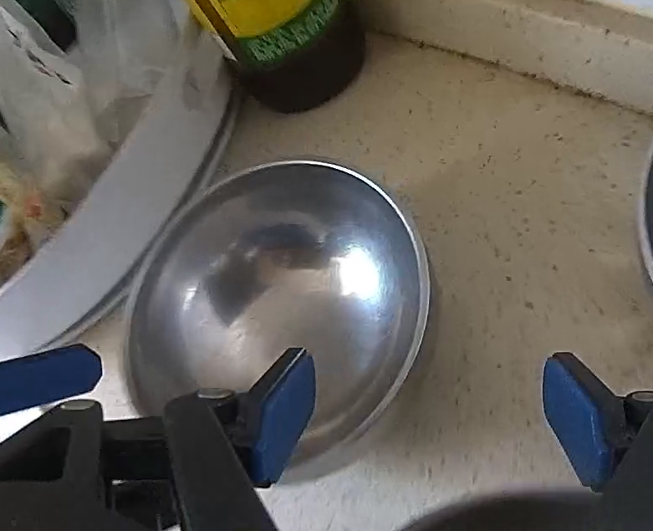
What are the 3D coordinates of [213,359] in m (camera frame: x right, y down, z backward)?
(-0.037, 0.031, -0.201)

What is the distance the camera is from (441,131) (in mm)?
266

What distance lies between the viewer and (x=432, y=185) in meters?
0.26

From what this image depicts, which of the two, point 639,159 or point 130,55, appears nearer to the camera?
point 639,159

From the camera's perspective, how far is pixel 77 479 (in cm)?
7.1

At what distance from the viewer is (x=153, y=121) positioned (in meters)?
0.26

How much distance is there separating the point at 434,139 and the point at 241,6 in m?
0.10

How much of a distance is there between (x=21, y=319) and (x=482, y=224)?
0.21 metres

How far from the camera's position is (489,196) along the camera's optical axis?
0.24 metres

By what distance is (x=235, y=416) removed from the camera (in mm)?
101

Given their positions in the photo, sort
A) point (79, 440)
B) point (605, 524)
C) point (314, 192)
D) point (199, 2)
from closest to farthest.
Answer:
point (605, 524)
point (79, 440)
point (314, 192)
point (199, 2)

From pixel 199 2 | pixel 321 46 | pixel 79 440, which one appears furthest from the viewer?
pixel 321 46

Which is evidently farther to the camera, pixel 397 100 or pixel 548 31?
pixel 397 100

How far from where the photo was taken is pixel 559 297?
21.2 centimetres

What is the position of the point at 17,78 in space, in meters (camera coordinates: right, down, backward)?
(-0.146, -0.082, -0.255)

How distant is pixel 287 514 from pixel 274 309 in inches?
3.07

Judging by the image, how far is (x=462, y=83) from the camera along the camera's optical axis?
27.3cm

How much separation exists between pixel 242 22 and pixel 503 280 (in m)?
0.15

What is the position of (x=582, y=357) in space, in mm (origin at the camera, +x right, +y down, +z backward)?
(86, 33, -199)

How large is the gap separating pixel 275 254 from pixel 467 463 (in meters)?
0.09

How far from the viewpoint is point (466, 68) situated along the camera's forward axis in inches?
10.88

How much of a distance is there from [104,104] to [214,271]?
0.12 meters

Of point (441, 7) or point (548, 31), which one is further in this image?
point (441, 7)
